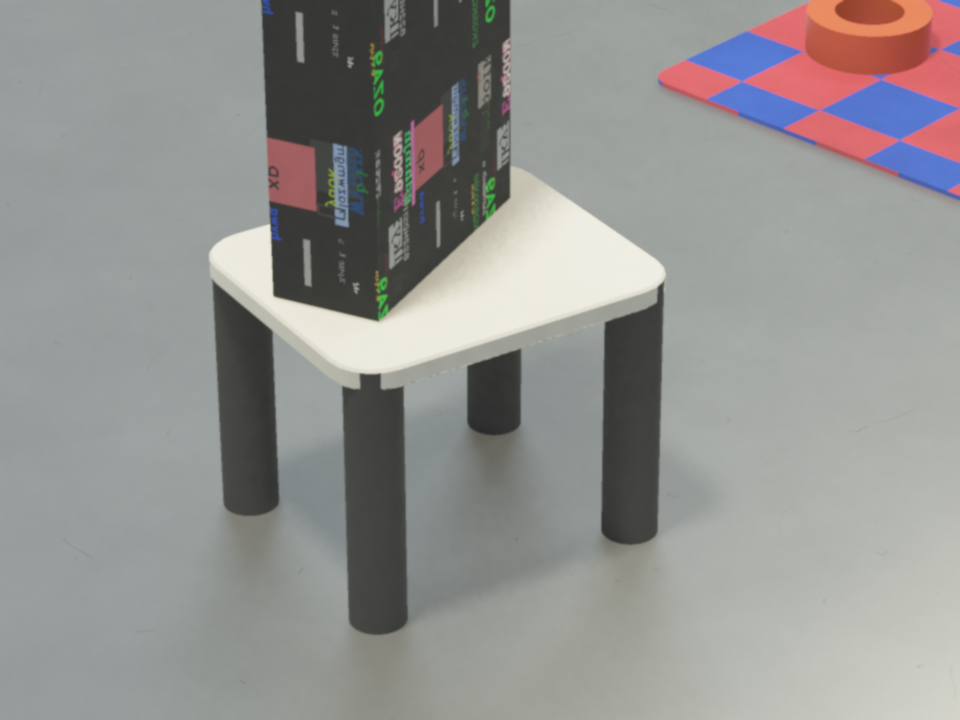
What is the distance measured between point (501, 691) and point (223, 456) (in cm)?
15.1

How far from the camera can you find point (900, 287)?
52.67 inches

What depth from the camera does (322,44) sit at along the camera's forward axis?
3.483 feet

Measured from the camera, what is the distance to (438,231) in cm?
113.0

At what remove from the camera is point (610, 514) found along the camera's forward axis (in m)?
1.171

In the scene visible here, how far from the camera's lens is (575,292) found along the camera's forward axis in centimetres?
112.1

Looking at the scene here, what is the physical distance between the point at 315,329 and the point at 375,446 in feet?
0.145

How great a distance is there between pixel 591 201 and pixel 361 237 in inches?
12.90

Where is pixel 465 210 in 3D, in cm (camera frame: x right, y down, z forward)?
(-0.5, -5.1, 114.6)

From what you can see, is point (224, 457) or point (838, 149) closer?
point (224, 457)

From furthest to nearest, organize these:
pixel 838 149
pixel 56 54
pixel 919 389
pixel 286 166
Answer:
1. pixel 56 54
2. pixel 838 149
3. pixel 919 389
4. pixel 286 166

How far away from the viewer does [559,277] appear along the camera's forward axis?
3.707 ft

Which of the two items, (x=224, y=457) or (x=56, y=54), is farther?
(x=56, y=54)

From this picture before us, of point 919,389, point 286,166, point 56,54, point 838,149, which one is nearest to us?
point 286,166

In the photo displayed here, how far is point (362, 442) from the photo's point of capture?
1.089 m

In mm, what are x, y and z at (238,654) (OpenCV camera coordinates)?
(-81, 98, 1116)

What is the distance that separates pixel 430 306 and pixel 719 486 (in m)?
0.154

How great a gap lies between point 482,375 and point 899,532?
0.164 metres

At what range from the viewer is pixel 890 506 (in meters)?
1.195

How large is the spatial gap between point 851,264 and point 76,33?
41.0 centimetres

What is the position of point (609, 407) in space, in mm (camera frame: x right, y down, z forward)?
(45, 16, 1151)

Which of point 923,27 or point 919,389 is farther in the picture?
point 923,27

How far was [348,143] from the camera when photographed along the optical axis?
1.075 meters
